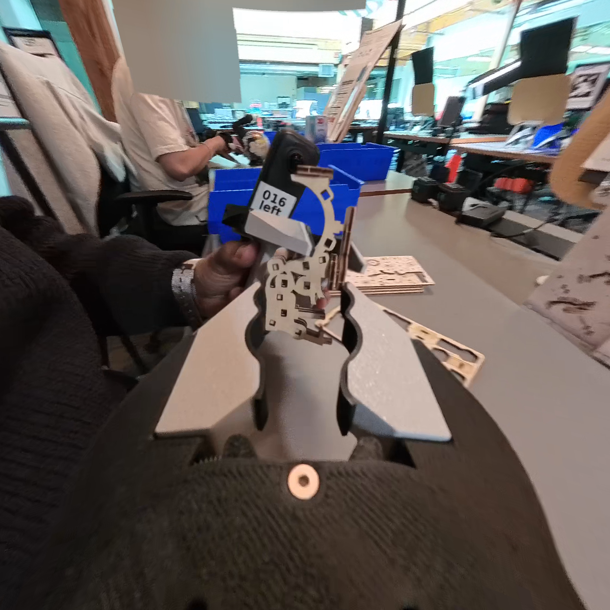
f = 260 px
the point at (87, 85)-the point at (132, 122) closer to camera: The point at (132, 122).
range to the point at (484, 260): 45.1 centimetres.
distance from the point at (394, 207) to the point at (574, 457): 63.3 centimetres.
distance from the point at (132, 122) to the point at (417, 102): 246.0 centimetres.
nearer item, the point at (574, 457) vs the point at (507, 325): The point at (574, 457).
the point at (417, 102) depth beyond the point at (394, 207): 162.6 centimetres.
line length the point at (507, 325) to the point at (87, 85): 492.0 centimetres.
